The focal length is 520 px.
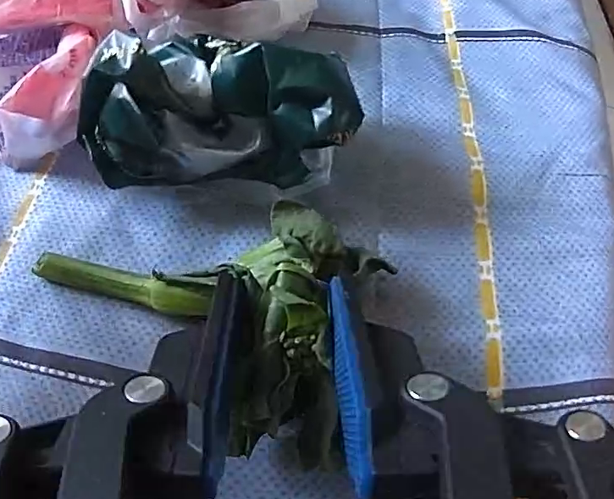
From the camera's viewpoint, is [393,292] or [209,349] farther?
[393,292]

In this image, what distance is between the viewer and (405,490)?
0.233 ft

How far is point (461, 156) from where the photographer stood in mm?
179

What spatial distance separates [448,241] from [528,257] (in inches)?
1.06

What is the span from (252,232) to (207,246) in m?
0.01

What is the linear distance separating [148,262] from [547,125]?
156mm

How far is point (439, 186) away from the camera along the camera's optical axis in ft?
0.56

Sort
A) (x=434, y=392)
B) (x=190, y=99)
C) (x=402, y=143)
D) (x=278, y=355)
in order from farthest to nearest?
(x=402, y=143) → (x=190, y=99) → (x=278, y=355) → (x=434, y=392)

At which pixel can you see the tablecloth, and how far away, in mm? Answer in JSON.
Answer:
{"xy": [533, 82], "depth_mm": 201}

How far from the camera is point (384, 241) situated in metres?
0.16

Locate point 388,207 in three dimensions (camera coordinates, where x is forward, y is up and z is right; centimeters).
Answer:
(16.7, 1.3, 2.6)

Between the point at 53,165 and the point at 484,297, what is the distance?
157mm

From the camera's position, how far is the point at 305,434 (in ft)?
0.39

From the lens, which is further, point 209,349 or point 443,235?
point 443,235

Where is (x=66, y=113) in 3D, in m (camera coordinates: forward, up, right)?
(0.146, 0.040, -0.075)

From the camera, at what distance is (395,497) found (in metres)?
0.07

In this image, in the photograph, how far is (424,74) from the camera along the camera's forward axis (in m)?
0.20

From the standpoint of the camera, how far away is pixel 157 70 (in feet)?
0.43
